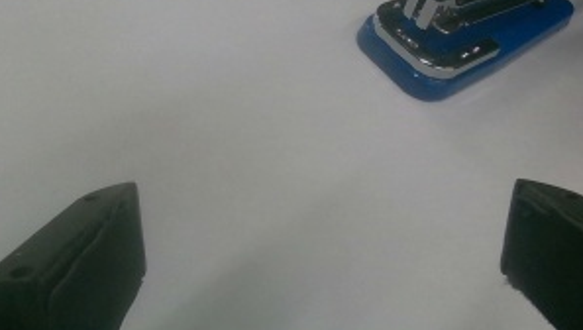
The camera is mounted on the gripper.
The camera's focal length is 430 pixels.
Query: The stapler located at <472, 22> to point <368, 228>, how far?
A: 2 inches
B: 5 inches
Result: B
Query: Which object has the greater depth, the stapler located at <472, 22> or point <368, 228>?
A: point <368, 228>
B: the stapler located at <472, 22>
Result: B
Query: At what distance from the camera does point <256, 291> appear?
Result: 6 inches.
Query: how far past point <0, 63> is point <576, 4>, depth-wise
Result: 4 inches.
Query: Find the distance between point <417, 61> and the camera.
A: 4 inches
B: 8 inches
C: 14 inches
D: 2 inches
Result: B
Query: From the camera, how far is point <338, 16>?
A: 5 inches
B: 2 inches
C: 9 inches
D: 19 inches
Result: C
